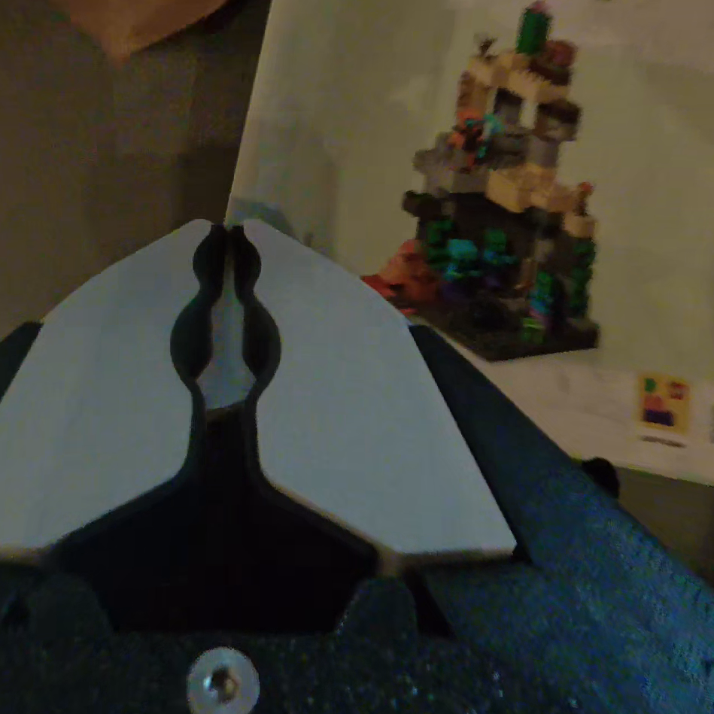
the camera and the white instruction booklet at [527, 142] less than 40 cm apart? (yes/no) yes
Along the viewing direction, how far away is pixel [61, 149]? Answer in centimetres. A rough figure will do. 17 cm
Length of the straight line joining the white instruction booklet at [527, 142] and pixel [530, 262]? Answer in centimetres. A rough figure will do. 4 cm
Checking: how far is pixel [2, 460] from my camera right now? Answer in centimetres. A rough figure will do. 7 cm
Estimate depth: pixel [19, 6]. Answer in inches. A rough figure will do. 7 in
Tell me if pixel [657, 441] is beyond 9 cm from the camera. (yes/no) yes
